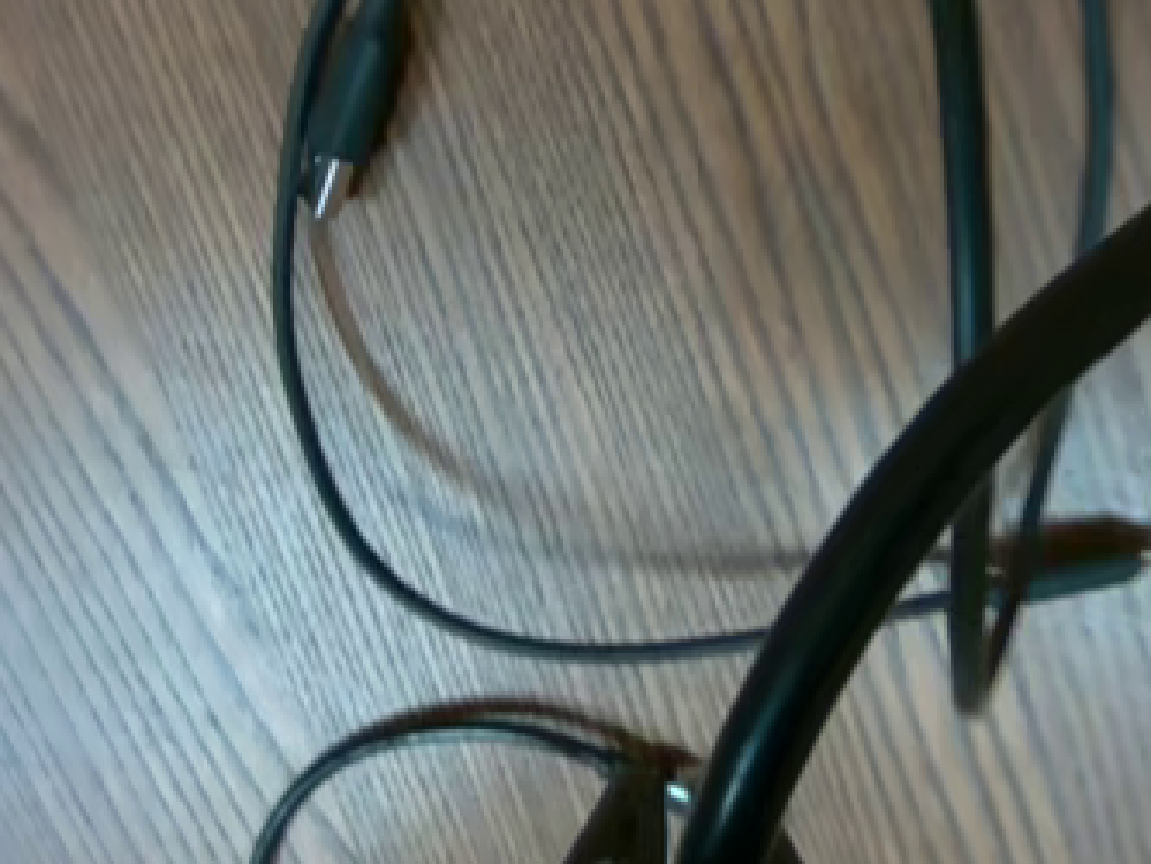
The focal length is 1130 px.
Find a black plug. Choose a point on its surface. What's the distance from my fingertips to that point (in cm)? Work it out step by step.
Where the fingertips would meet: at (690, 831), depth ≈ 9.5 cm
Black plug: at (357, 88), depth ≈ 21.9 cm
Forward = object depth - fingertip depth = 21.9 - 9.5 = 12.4 cm
Right of the fingertips ≈ -6.6 cm
Down from the fingertips ≈ -10.1 cm
Straight-line distance = √(forward² + right² + down²) = √(12.4² + (-6.6)² + (-10.1)²) = 17.3 cm
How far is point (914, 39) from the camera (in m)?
0.207
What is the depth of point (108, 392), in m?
0.252
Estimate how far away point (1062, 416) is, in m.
0.219
